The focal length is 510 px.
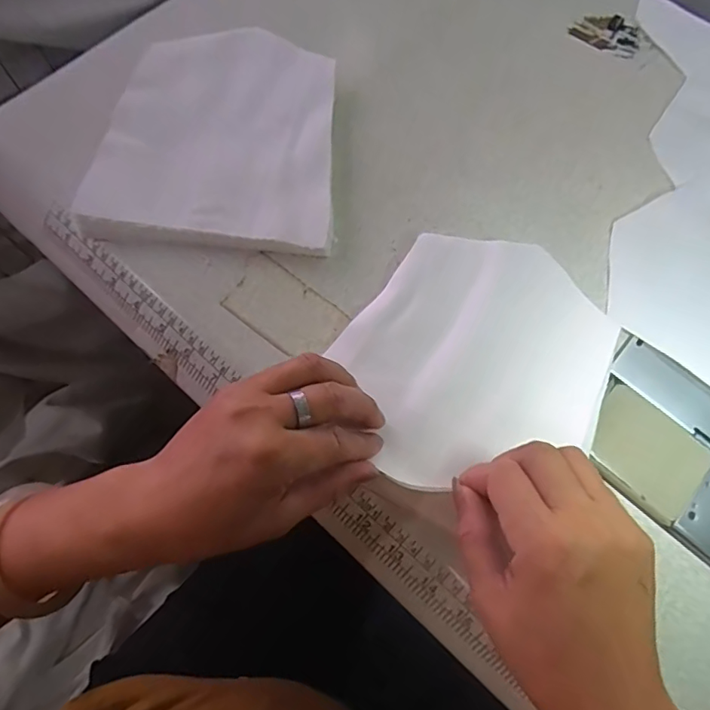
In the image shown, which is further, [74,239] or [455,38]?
[455,38]

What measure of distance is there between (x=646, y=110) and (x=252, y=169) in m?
0.31

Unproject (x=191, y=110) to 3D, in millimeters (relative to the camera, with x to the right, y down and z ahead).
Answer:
(-121, -182, 382)

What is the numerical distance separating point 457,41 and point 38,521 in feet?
1.48

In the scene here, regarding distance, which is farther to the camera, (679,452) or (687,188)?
(687,188)

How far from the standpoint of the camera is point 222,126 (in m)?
0.37

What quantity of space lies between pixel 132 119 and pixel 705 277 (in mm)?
421

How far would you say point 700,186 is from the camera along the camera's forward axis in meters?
0.37

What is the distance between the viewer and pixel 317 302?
1.123 ft

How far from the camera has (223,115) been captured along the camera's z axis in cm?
37.8

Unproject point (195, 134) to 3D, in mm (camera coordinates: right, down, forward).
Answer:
(-117, -162, 376)

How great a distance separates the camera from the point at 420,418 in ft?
1.02

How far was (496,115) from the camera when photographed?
1.314 feet

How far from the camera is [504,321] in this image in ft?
1.09

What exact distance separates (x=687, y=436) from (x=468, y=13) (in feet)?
1.23

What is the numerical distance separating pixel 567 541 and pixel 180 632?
40.1 centimetres

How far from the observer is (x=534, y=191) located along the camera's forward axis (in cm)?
37.7

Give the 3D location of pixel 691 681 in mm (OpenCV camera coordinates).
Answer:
(180, 174, 274)

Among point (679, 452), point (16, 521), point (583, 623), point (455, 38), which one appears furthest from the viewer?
point (455, 38)

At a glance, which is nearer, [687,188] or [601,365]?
[601,365]

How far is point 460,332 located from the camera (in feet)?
1.08

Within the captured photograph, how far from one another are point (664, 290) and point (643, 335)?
0.133 feet

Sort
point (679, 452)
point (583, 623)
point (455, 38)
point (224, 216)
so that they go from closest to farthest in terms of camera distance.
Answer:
point (583, 623) → point (679, 452) → point (224, 216) → point (455, 38)
